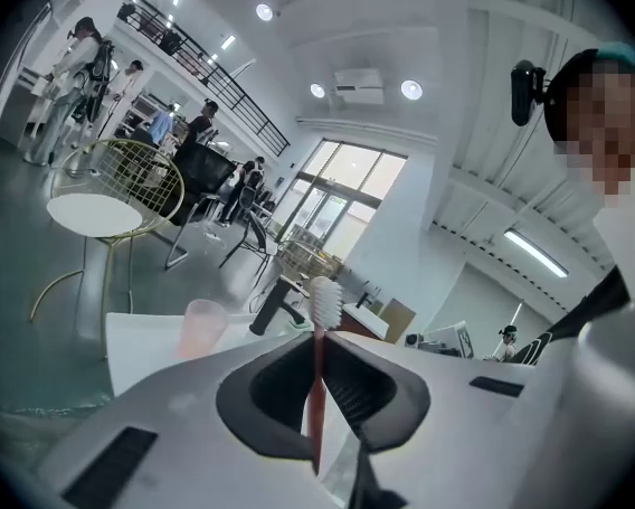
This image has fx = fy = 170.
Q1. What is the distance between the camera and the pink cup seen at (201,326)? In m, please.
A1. 0.2 m

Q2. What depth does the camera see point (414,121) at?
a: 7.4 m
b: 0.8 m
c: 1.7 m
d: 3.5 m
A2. d

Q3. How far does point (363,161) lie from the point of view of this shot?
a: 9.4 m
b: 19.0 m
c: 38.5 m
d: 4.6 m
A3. d

